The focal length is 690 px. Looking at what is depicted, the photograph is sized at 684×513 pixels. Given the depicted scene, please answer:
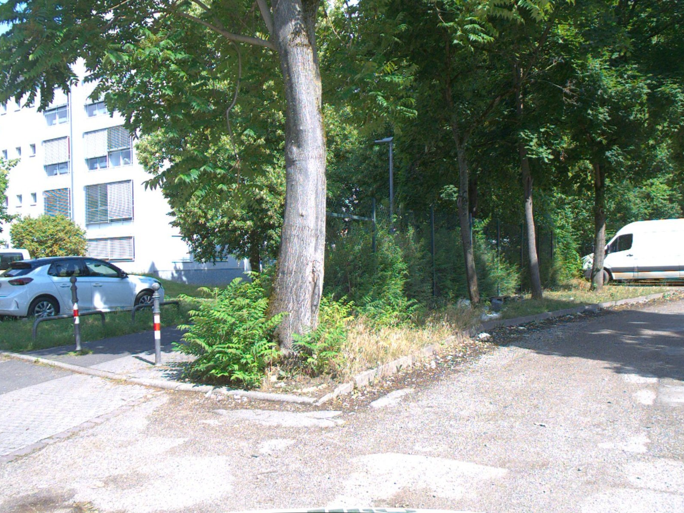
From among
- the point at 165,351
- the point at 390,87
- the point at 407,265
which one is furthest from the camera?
the point at 407,265

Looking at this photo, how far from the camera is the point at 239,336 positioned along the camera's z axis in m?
7.80

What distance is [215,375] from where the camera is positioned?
787 centimetres

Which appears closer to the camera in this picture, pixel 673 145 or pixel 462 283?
pixel 462 283

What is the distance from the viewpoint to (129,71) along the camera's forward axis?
7.59 meters

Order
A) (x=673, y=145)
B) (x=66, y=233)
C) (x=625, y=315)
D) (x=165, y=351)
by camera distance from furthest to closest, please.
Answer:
(x=66, y=233), (x=673, y=145), (x=625, y=315), (x=165, y=351)

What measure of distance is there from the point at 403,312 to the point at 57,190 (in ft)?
126

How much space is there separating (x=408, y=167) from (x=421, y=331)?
771cm

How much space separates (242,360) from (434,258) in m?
6.53

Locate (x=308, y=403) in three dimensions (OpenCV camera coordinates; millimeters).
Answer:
(-376, 1579, 7794)

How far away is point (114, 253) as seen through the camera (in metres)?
40.4

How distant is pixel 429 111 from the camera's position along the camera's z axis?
1377 centimetres

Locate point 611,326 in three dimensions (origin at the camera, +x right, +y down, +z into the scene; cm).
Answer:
(505, 126, 1308)

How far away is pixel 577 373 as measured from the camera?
839cm

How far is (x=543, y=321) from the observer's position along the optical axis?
14374 mm

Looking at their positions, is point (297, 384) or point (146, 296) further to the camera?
point (146, 296)

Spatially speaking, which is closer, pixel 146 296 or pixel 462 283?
pixel 462 283

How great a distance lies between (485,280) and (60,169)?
3469cm

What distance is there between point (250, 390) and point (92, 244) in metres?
37.1

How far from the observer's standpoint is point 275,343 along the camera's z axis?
7.94 meters

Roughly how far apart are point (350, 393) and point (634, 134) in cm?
1619

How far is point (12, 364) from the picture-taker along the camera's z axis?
9.67 meters

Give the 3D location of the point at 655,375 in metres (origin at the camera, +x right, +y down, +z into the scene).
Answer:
(3.71, 1.34, 8.27)
